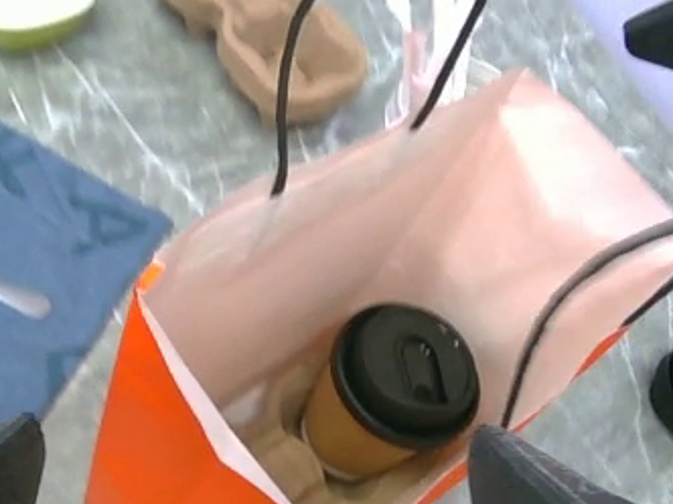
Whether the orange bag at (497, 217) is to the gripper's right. yes
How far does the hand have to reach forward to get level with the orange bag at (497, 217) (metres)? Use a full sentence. Ignoring sideways offset, the orange bag at (497, 217) is ahead of the fingertips along the tool axis by 0.222 metres.
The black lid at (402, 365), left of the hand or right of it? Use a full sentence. Measured against the claw, the black lid at (402, 365) lies right.
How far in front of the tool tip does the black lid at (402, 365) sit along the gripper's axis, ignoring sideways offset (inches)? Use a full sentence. The forward distance from the fingertips along the gripper's pointing direction to the black lid at (402, 365) is 7.2 inches.
